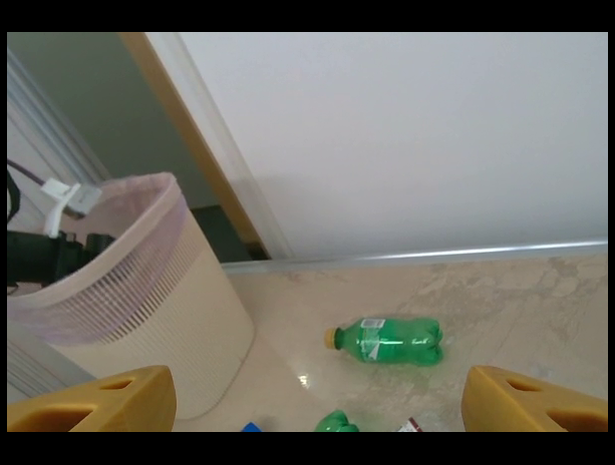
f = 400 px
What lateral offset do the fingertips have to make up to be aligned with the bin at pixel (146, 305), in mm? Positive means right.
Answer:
-210
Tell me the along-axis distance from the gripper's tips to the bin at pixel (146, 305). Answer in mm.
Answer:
323
